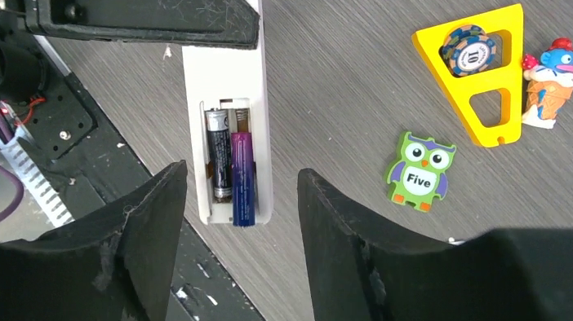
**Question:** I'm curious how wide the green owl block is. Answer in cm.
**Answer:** I'd estimate 5.3 cm.

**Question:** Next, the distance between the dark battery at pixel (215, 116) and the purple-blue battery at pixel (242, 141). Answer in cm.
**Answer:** Around 1.7 cm, point to point.

